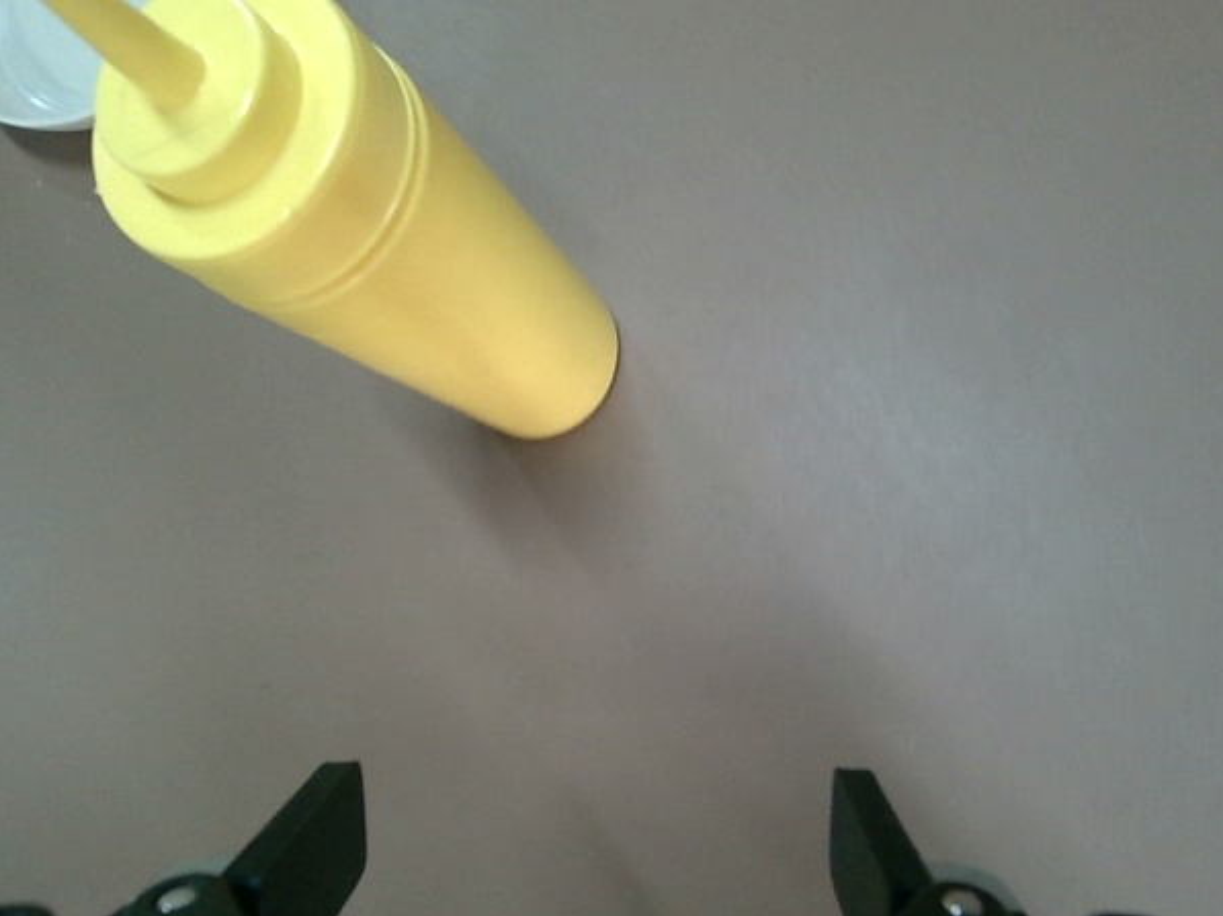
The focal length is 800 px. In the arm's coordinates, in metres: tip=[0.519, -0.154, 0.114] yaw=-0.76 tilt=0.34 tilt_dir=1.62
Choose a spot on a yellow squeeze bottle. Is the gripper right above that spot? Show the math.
Yellow squeeze bottle: pixel (347, 226)
Spot straight below the gripper: (709, 703)
Error right in the image: about -0.042 m
Error up in the image: about 0.111 m
Image right, in the arm's axes = (cos(yaw), sin(yaw)) = (cos(-0.76), sin(-0.76)) = (0.725, -0.689)
Image up, in the arm's axes = (-sin(yaw), cos(yaw)) = (0.689, 0.725)
Move = error right * image right + error up * image up = -0.042 * (0.725, -0.689) + 0.111 * (0.689, 0.725) = (0.046, 0.109) m
Goal = tip + move = (0.519, -0.154) + (0.046, 0.109) = (0.565, -0.045) m
Distance to move = sqrt(0.046^2 + 0.109^2) = 0.118 m
Lined up (within 0.02 m)? 0.118 >= 0.02, so no
